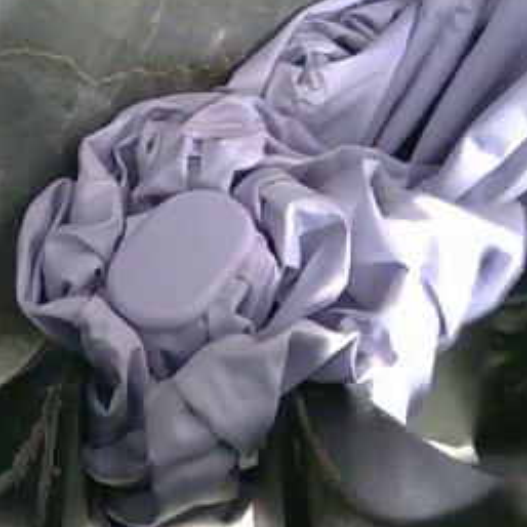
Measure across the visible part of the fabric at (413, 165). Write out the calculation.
Actual span ≈ 6.6 cm
Edges: (314, 5), (499, 303)
Span in pixels = √((499 − 314)² + (303 − 5)²) = 351 px
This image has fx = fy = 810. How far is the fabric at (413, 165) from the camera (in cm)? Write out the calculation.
Distance from the camera = focal length × actual span / span in pixels = 810 × 6.6 / 351 = 15.2 cm
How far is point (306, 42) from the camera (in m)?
0.15
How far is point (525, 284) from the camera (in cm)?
16.5
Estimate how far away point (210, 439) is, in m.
0.09
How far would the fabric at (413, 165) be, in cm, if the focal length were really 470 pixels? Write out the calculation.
Distance from the camera = focal length × actual span / span in pixels = 470 × 6.6 / 351 = 8.8 cm
